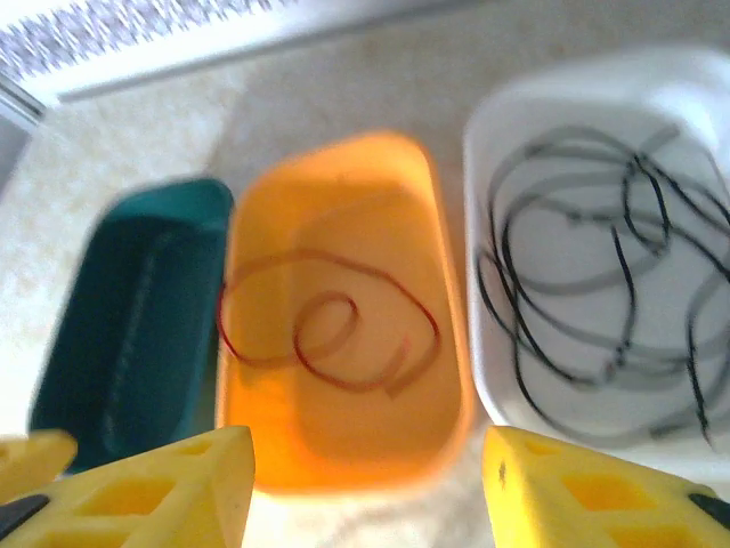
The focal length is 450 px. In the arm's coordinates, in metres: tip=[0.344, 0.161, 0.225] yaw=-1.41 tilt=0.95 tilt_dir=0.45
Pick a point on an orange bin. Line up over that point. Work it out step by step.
Orange bin: pixel (343, 473)
Where the gripper would land: (497, 475)
Error right in the picture ≈ -0.102 m
Error up in the picture ≈ 0.004 m
Picture right, in the arm's axes = (cos(yaw), sin(yaw)) = (cos(-1.41), sin(-1.41)) = (0.160, -0.987)
Picture up, in the arm's axes = (-sin(yaw), cos(yaw)) = (0.987, 0.160)
Move = error right * picture right + error up * picture up = -0.102 * (0.160, -0.987) + 0.004 * (0.987, 0.160) = (-0.012, 0.101) m
New position = tip + move = (0.344, 0.161) + (-0.012, 0.101) = (0.332, 0.262) m
Length of the move = sqrt((-0.012)^2 + 0.101^2) = 0.102 m
Lined up already (within 0.02 m)? 0.102 >= 0.02, so no
